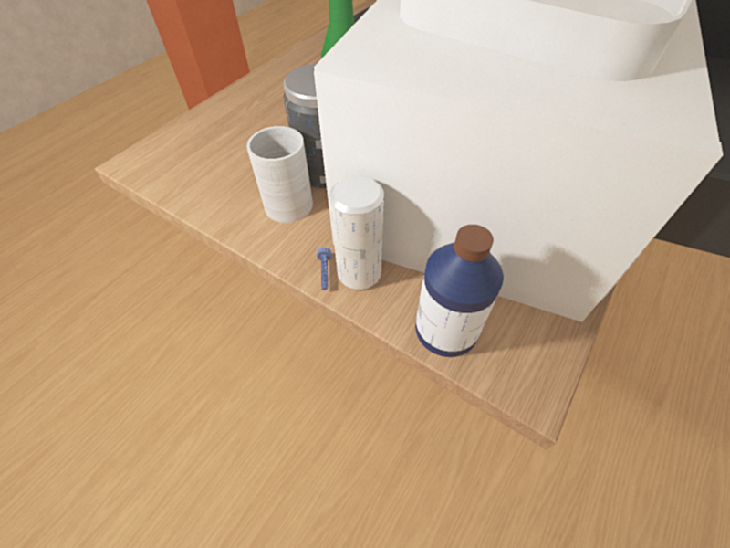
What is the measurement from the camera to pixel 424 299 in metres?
0.388

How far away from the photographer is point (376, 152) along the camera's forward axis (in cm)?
38.7

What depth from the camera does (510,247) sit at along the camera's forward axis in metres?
0.414

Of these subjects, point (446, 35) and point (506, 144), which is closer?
point (506, 144)

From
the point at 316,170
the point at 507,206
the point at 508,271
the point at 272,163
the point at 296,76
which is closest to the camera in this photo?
the point at 507,206

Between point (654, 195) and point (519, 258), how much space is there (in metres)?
0.132

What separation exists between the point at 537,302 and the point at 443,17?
1.008 ft

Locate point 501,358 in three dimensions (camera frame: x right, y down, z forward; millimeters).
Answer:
(145, 90, 433)

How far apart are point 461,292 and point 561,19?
230mm

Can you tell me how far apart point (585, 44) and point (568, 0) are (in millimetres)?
144

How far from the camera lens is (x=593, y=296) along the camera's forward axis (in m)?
0.421

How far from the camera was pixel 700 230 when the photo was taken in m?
0.349

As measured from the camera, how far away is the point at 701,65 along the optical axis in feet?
1.139

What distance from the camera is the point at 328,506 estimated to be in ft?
3.438

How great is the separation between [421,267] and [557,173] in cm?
19.9

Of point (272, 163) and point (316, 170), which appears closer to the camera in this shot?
point (272, 163)

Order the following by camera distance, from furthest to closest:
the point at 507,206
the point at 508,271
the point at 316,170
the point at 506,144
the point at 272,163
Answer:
the point at 316,170, the point at 272,163, the point at 508,271, the point at 507,206, the point at 506,144

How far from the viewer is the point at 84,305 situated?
4.652 ft

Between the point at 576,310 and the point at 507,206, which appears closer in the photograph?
the point at 507,206

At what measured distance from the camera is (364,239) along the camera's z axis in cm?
41.2

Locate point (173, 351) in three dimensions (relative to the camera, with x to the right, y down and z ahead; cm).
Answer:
(-61.6, 24.8, 131.1)

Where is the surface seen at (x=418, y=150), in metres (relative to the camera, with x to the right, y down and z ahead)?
(0.048, -0.112, 0.367)

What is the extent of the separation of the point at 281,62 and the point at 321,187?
1.279 feet
